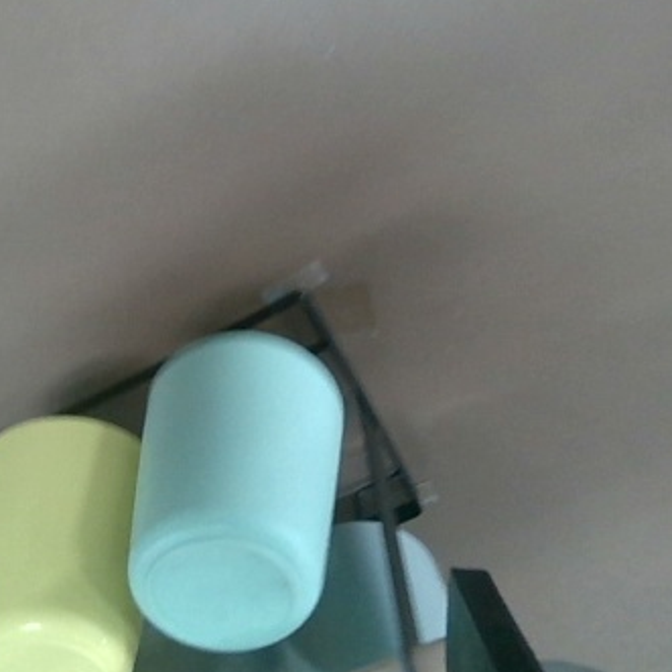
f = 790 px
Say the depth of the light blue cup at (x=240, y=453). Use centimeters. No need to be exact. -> 24 cm
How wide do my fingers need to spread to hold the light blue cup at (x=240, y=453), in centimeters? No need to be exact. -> 6 cm
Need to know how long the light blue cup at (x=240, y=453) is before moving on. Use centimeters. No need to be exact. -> 10 cm
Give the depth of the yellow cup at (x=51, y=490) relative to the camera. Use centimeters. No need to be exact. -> 26 cm
